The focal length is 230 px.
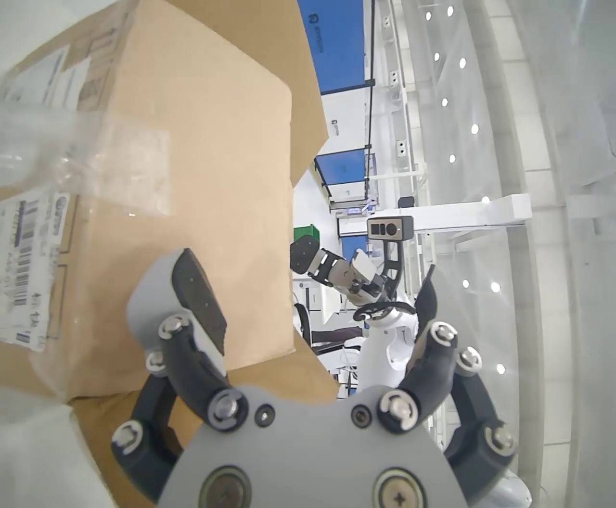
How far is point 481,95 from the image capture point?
434.6 cm

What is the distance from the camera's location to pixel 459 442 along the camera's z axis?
0.064 m

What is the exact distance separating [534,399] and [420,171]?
208.44 inches

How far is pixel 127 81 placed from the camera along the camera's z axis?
0.391ft

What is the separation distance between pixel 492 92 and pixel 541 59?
3.073ft

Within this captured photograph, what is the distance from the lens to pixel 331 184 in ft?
16.791

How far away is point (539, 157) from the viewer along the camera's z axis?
3560 mm

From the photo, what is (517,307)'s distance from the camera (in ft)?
14.343

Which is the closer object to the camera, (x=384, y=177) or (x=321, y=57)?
(x=321, y=57)

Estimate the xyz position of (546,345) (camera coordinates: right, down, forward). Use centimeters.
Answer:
(385.0, 153.2, 351.6)

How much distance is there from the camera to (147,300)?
0.078 meters

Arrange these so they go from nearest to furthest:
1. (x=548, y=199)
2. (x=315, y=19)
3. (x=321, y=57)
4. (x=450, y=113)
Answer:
(x=315, y=19) → (x=321, y=57) → (x=548, y=199) → (x=450, y=113)

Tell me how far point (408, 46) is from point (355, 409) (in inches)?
305.60

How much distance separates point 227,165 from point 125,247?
3.81 inches

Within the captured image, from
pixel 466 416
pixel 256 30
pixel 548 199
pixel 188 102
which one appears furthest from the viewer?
pixel 548 199

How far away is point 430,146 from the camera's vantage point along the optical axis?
18.219 feet

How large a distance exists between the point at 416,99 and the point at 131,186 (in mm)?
7145

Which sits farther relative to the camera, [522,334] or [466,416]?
[522,334]

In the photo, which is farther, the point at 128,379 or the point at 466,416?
the point at 128,379

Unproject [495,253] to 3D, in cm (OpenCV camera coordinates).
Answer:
(387.3, 0.4, 480.2)

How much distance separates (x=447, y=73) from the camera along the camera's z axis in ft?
16.876

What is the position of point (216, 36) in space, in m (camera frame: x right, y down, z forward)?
(-0.078, -0.172, 0.171)

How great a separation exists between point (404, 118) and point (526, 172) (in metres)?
2.954
